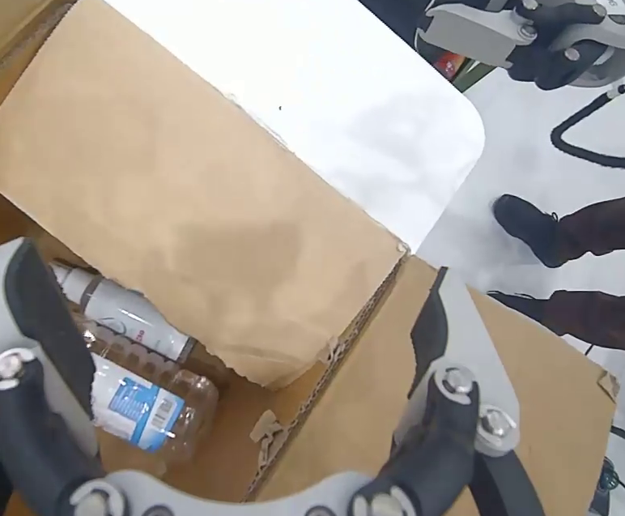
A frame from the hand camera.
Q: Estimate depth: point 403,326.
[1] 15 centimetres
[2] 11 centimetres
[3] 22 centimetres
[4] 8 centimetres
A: [3]
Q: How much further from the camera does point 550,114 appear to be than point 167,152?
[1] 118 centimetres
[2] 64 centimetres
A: [1]
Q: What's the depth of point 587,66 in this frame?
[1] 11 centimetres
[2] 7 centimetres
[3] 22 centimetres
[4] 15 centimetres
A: [3]
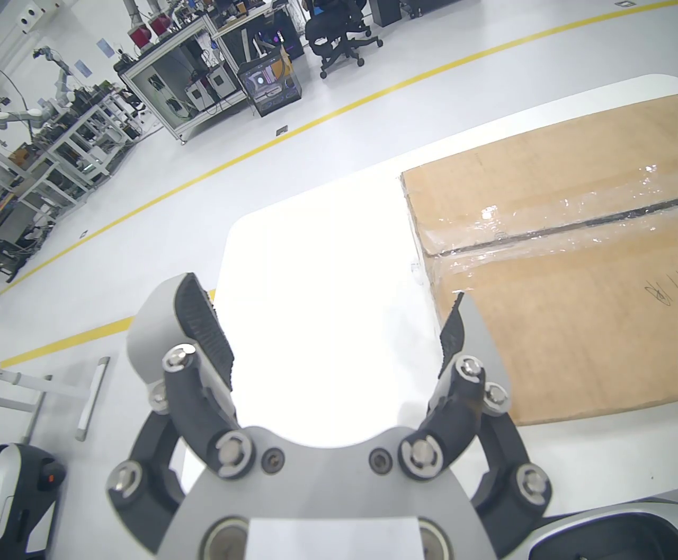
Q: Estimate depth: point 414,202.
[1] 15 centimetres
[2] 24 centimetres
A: [2]
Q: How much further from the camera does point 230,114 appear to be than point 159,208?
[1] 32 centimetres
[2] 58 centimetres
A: [2]
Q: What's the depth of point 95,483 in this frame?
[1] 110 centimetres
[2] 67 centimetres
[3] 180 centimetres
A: [1]
